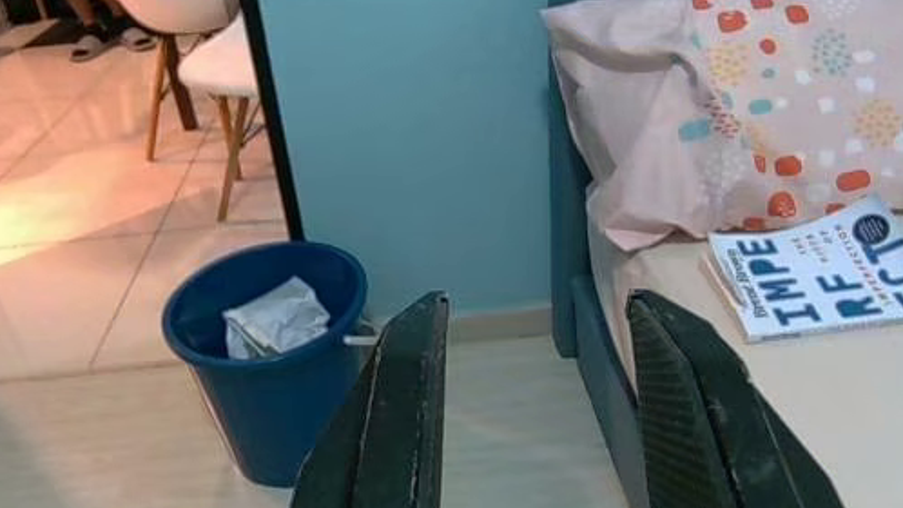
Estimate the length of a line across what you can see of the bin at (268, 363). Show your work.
Real span ≈ 24.1 cm
Endpoints: (207, 398), (359, 313)
Span in pixels = sqrt((359 - 207)^2 + (398 - 313)^2) = 174 px
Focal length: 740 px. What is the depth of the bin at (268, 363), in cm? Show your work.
Depth = focal length * real span / span in pixels = 740 * 24.1 / 174 = 102.5 cm
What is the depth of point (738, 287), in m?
0.743
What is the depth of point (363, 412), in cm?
8.2
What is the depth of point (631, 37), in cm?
87.8
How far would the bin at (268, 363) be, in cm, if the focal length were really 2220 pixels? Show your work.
Depth = focal length * real span / span in pixels = 2220 * 24.1 / 174 = 307.5 cm
